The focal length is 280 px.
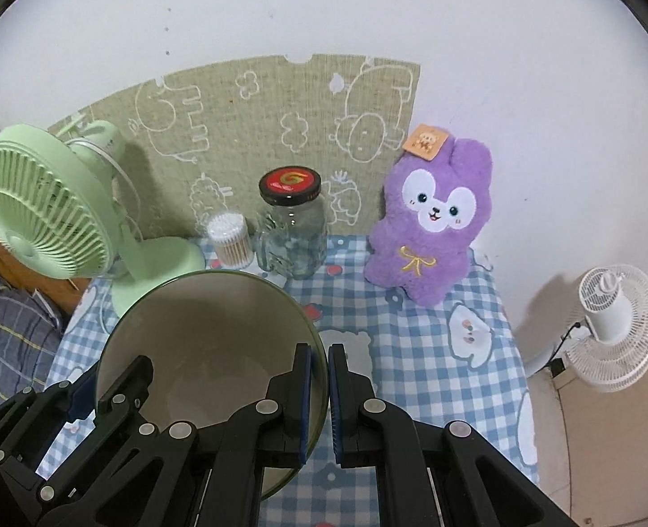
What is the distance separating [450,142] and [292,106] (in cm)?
19.6

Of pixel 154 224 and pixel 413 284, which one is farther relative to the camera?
pixel 154 224

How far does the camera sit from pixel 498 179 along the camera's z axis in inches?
13.68

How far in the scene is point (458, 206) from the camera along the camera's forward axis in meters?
0.285

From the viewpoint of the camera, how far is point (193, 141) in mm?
326

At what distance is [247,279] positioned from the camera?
14.6cm

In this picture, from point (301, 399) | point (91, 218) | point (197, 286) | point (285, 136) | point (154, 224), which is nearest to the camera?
point (301, 399)

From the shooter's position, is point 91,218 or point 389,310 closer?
point 91,218

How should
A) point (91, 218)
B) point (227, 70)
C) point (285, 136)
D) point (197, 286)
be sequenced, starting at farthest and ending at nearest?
point (285, 136) > point (227, 70) > point (91, 218) > point (197, 286)

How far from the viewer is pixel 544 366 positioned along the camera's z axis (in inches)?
18.27

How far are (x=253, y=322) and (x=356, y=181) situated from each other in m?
0.281

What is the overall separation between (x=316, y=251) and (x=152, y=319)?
0.811 ft

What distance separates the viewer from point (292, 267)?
1.206 ft

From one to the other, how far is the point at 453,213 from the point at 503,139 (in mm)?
159

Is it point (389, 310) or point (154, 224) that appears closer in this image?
point (389, 310)

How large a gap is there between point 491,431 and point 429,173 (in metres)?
0.311

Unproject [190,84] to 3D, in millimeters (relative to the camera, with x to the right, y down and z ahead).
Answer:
(-165, -229, 265)

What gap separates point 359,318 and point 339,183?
0.613ft

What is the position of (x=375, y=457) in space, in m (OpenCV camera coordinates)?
(0.015, 0.055, 0.063)

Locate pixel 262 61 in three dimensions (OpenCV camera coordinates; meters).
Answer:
(-0.069, -0.237, 0.253)

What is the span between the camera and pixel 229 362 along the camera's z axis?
161mm

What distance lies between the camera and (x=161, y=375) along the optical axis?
5.47 inches

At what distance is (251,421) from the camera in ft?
0.226
